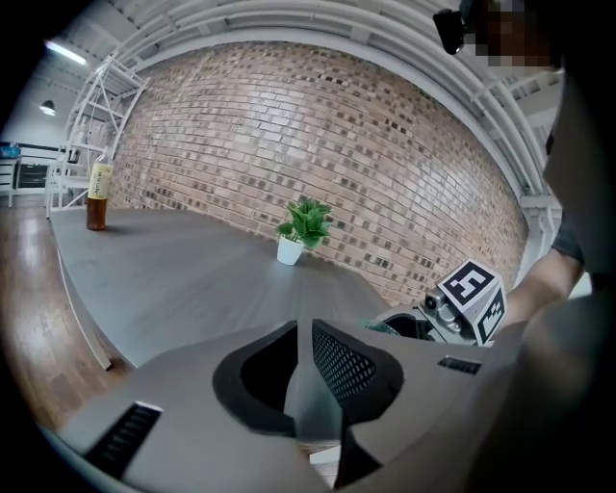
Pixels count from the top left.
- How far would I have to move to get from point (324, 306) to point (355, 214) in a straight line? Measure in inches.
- 24.4 inches
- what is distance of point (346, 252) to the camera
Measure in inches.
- 34.0 inches
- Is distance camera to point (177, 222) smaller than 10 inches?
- no
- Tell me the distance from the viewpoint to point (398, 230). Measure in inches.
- 33.1 inches
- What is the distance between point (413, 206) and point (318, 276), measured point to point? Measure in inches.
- 31.2 inches
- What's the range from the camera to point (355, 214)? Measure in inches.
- 32.4 inches
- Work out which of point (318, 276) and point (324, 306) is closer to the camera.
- point (324, 306)
